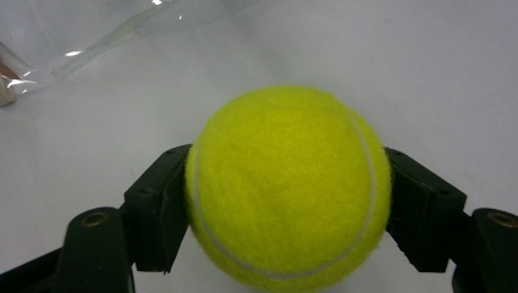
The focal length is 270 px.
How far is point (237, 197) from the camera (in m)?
0.071
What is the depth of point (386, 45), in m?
0.174
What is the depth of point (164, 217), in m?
0.070
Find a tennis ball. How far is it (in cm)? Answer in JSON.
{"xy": [288, 169], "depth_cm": 6.9}
